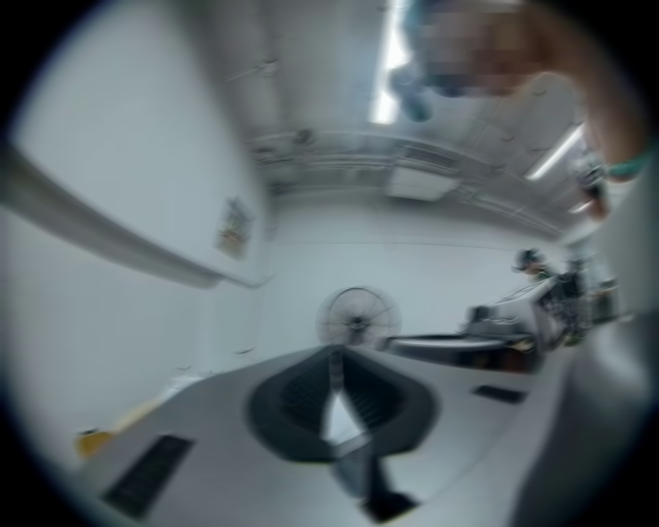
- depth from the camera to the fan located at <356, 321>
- Roughly 1.55 meters
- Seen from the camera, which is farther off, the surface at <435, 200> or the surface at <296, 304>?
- The surface at <435, 200>
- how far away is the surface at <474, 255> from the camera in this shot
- Roughly 2.00 meters
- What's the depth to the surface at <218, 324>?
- Roughly 1.17 meters
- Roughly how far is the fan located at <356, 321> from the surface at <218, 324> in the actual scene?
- Roughly 1.34 meters
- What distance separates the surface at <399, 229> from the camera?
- Roughly 2.12 meters
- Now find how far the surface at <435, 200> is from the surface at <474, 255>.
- Roughly 1.11 meters
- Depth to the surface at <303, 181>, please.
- Roughly 2.24 meters
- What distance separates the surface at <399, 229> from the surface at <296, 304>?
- Roughly 1.75 meters
